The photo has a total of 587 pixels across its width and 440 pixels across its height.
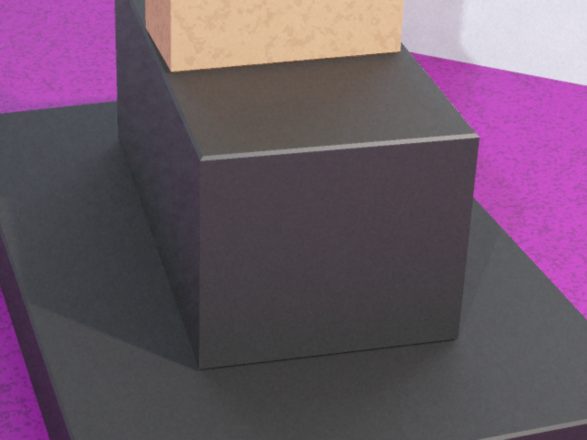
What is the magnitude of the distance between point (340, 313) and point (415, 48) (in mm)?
272

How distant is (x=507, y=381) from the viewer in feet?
1.253

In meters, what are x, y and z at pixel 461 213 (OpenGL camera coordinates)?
(0.043, 0.002, -0.378)

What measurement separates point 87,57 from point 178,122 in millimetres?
253

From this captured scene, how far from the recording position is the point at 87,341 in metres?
0.391

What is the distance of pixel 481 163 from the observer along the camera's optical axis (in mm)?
546

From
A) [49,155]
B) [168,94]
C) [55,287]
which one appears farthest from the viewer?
[49,155]

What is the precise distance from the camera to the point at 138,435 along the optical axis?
35.7 centimetres

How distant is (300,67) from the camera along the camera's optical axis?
40.0 centimetres

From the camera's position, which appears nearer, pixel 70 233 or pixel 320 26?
pixel 320 26

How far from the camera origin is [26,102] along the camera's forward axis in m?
0.579

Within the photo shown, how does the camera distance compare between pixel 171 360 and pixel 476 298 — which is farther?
pixel 476 298

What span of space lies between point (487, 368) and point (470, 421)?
24 mm

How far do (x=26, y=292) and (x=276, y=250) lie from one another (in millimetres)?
82

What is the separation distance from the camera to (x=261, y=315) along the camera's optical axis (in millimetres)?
377

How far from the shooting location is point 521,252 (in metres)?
0.440

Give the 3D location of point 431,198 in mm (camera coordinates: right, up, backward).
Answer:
(35, 5, -373)
